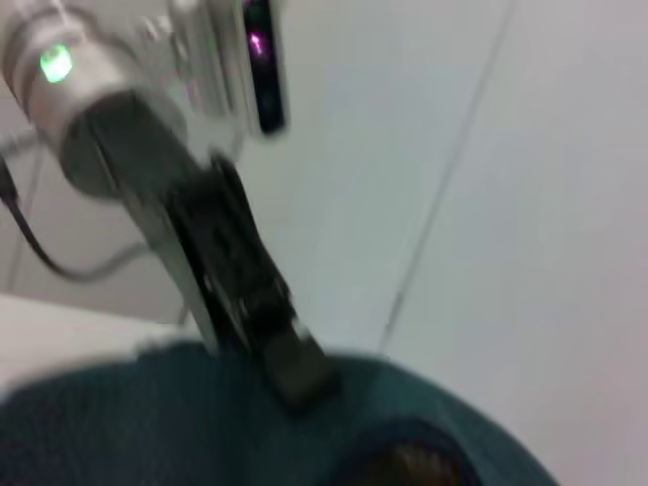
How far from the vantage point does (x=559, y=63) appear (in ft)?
1.582

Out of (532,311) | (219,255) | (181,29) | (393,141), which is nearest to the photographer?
(219,255)

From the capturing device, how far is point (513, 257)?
0.484 m

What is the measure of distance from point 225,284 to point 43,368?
44.0 cm

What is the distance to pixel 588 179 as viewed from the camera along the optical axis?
0.433 metres

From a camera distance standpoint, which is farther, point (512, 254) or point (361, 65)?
point (361, 65)

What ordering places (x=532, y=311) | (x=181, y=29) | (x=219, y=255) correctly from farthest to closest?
(x=532, y=311), (x=181, y=29), (x=219, y=255)

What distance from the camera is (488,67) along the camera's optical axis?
565 millimetres

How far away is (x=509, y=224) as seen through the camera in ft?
1.625

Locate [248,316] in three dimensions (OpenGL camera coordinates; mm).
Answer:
(-26, -23, -196)

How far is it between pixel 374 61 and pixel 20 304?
49.3cm

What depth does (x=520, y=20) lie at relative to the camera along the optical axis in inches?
21.10

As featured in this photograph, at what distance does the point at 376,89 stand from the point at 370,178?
0.114 m

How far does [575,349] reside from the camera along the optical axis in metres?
0.426

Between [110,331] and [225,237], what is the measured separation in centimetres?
51.6

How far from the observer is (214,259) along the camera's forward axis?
0.667 ft

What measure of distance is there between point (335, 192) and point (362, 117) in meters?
0.102

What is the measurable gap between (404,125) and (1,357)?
459 mm

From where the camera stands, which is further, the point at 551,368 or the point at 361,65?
the point at 361,65

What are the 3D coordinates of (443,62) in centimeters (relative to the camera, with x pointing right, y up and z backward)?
(11.6, 18.7, -63.2)

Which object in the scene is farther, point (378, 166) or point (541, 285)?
point (378, 166)

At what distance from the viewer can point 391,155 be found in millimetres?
691

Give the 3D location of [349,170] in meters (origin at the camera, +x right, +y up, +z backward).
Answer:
(0.024, 0.093, -0.771)
